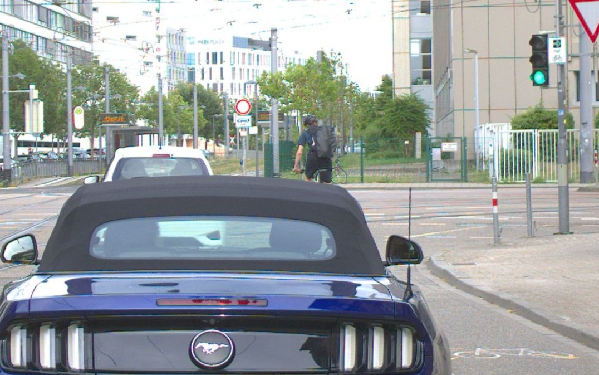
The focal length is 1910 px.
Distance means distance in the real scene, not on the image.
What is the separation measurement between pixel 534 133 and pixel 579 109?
6.50 ft

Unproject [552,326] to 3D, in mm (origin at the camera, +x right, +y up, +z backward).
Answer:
(2237, -1217, -16940)

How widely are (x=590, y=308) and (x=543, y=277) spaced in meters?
3.89

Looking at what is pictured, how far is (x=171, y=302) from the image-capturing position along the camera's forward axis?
671 cm

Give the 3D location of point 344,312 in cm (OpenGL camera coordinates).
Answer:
(16, -44, -680)

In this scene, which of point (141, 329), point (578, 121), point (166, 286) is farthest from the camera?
point (578, 121)

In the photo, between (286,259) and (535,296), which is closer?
(286,259)

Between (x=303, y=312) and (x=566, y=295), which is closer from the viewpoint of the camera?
(x=303, y=312)

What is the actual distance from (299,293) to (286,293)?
55 mm

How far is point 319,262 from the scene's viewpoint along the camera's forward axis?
26.9 ft

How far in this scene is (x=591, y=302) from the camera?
17.8m

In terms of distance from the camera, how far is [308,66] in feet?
253

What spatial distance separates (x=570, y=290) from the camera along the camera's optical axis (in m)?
19.3

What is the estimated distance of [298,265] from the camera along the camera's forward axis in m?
7.25

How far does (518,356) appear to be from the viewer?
1433 cm

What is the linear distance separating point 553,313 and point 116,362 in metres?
10.9

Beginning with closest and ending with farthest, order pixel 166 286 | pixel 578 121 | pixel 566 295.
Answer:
pixel 166 286, pixel 566 295, pixel 578 121

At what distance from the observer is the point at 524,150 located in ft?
235

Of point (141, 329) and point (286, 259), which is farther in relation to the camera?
point (286, 259)

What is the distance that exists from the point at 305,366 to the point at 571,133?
6823cm

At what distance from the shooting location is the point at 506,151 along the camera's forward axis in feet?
233

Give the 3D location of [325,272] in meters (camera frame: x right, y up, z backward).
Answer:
(0.10, -0.32, -7.24)

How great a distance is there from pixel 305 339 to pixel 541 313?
1130 cm
